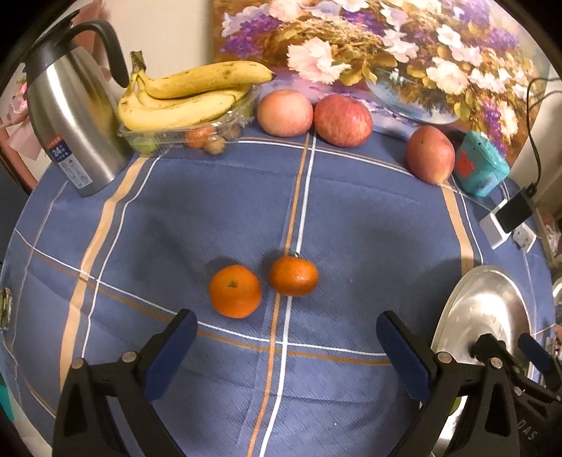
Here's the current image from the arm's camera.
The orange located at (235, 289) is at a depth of 146 mm.
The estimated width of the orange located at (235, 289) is 38 mm.
